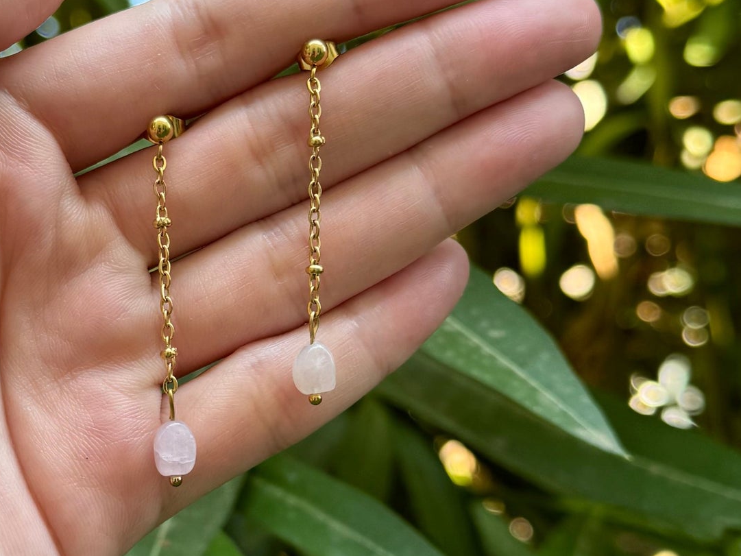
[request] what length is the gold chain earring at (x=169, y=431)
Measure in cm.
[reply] 5.3 cm
